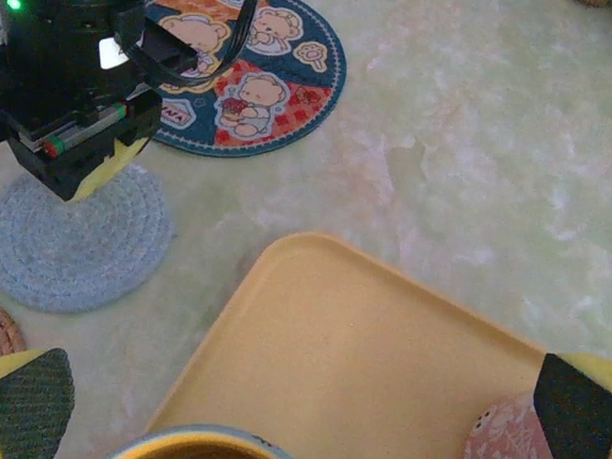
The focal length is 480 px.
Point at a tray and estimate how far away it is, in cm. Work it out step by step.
Location: (329, 358)
Edge pixels: (216, 321), (461, 454)
Apparent span = √((461 - 216)² + (454 - 321)²) = 279 px
True span ≈ 14.3 cm
Depth = focal length · true span / apparent span = 480 · 14.3 / 279 = 24.6 cm
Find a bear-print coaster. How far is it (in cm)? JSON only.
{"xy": [284, 85], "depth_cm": 35.9}
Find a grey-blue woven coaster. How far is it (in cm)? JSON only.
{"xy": [64, 257], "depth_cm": 27.4}
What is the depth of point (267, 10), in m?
0.40
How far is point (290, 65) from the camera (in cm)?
36.9
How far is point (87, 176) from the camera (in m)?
0.24
